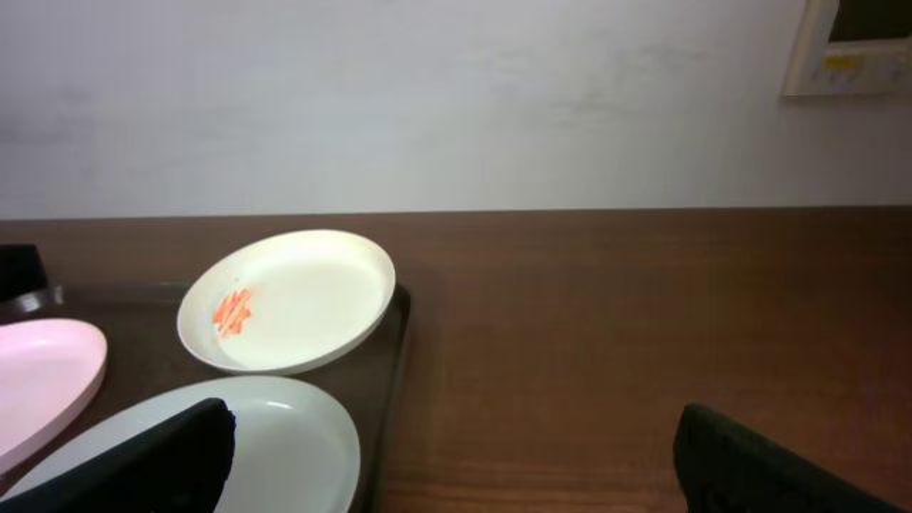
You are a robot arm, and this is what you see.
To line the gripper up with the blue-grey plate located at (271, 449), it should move 0.117 metres left and 0.165 metres down.
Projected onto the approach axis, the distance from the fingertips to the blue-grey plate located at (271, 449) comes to 0.144 metres.
